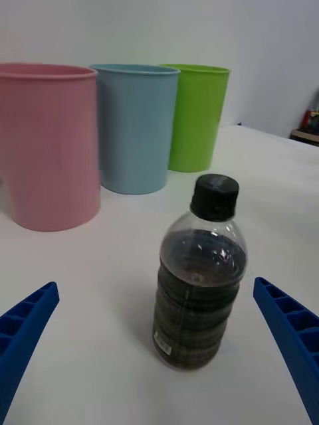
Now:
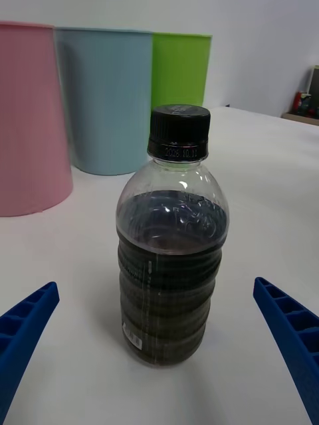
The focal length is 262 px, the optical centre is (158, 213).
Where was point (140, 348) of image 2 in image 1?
[169, 354]
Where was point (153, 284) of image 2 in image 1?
[187, 307]
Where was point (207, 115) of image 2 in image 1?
[237, 190]
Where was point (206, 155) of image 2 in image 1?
[234, 214]
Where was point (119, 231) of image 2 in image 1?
[163, 264]
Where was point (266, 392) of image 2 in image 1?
[270, 395]
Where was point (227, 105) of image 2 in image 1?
[239, 124]
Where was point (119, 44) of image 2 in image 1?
[150, 84]
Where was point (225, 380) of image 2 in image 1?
[237, 384]
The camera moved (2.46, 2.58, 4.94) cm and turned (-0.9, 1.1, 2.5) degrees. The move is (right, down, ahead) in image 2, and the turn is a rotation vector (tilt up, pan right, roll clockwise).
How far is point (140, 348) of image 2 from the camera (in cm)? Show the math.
In image 1: (169, 354)
Lens distortion: small
With the camera's turn undone = (169, 354) rotated by (0.9, -1.1, -2.5) degrees = (170, 348)
Disparity in x = 170 - 140 = 30 px
Pixels from centre = 170 - 158 = 12 px
Depth = (focal length · move right - pixels from centre · move ahead) / disparity = (262 · 2.46 - 12 · 4.94) / 30 = (644.52 - 59.28) / 30 = 585.24 / 30 = 19.5 cm
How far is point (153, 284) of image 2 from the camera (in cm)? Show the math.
In image 1: (187, 307)
Lens distortion: small
With the camera's turn undone = (187, 307) rotated by (0.9, -1.1, -2.5) degrees = (186, 301)
Disparity in x = 186 - 153 = 33 px
Pixels from centre = 186 - 158 = 28 px
Depth = (focal length · move right - pixels from centre · move ahead) / disparity = (262 · 2.46 - 28 · 4.94) / 33 = (644.52 - 138.32) / 33 = 506.2 / 33 = 15.3 cm
